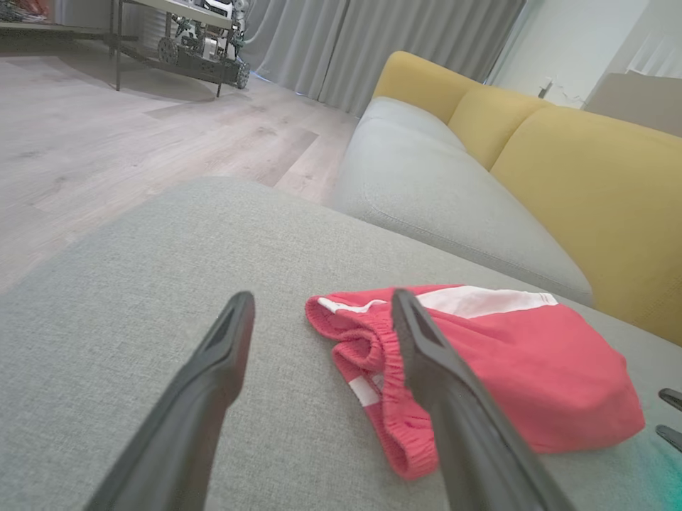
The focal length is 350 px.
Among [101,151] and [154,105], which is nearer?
[101,151]

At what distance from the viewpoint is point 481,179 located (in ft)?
3.66

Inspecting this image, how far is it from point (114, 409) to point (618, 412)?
0.34m

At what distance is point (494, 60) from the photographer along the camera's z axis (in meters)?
3.38

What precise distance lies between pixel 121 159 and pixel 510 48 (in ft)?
10.66

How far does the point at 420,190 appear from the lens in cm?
78.0

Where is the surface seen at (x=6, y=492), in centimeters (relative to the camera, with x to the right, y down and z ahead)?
(-14.8, 10.5, 13.2)

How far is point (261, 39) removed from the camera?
3460 millimetres

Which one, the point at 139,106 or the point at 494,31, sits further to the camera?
the point at 494,31

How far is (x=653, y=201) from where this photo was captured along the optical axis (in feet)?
2.50

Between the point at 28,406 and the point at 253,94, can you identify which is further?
the point at 253,94

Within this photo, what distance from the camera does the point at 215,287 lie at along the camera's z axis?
276 mm

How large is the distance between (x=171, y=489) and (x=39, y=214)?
1.06 metres

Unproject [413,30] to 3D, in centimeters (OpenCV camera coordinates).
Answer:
(67.5, -210.3, 332.7)

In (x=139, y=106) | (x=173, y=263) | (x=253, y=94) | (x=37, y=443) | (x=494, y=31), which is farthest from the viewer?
(x=494, y=31)

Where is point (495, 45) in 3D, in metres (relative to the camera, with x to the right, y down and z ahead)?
(1.425, -1.942, 3.321)

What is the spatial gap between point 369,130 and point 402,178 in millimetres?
596

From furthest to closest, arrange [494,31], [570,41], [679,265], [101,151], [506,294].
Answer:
[494,31]
[570,41]
[101,151]
[679,265]
[506,294]

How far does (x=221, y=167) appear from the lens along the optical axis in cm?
139.2

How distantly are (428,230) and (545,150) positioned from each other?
880 millimetres

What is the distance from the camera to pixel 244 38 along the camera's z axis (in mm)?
3467

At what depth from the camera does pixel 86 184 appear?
3.201 ft

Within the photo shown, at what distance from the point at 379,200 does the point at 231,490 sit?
1.966ft
